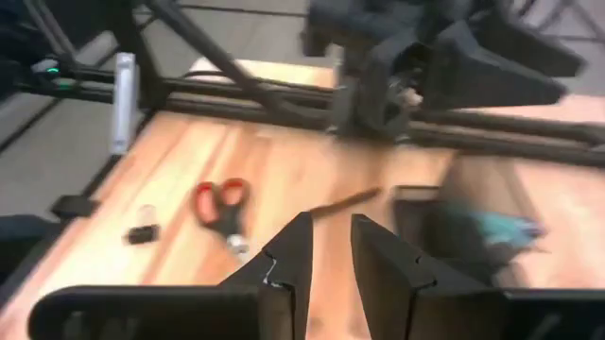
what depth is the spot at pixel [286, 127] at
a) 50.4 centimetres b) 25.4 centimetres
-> a
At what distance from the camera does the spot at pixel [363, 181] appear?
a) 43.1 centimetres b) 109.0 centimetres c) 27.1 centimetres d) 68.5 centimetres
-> a
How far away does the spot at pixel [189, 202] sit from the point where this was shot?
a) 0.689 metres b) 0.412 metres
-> b
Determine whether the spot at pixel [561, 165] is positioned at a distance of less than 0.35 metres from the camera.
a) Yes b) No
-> b
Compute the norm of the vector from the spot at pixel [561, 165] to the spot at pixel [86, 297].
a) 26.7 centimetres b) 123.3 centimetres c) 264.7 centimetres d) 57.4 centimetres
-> d
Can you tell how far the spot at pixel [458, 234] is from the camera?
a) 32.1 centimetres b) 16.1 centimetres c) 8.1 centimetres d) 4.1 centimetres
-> a
